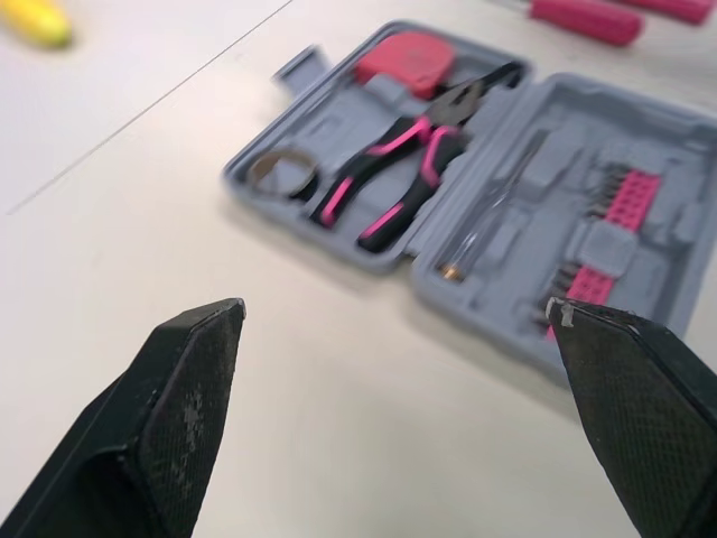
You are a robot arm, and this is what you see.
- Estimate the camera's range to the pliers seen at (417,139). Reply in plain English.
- It's 27.5 centimeters away.
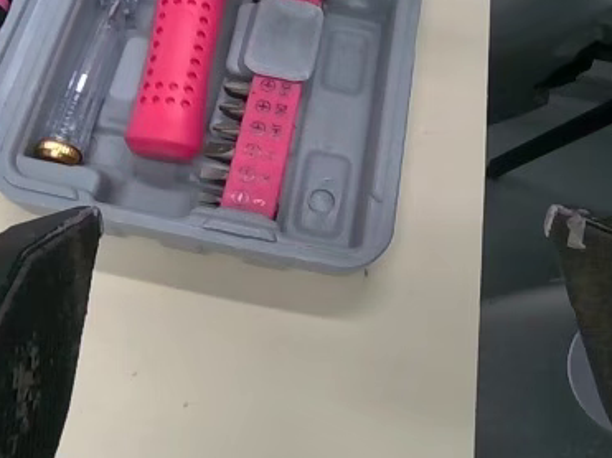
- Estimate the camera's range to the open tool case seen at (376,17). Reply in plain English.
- It's 22.5 centimeters away.
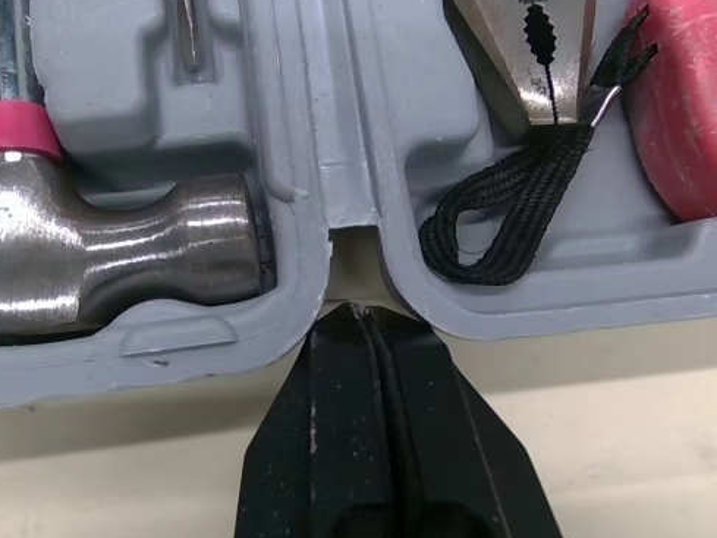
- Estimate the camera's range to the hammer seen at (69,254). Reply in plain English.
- It's 8.2 centimeters away.
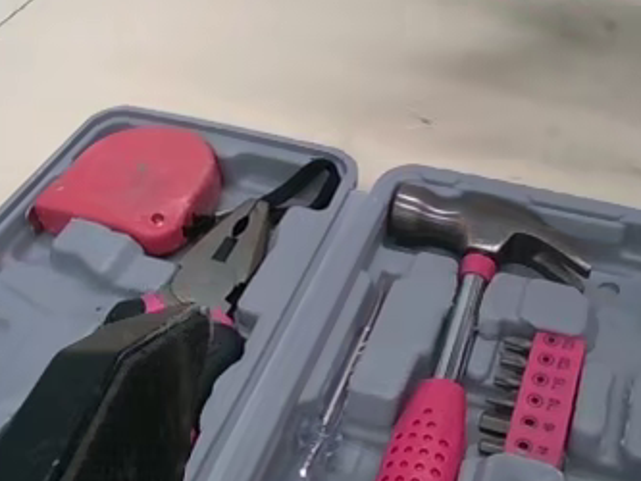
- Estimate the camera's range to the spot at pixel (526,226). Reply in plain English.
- It's 26.3 centimeters away.
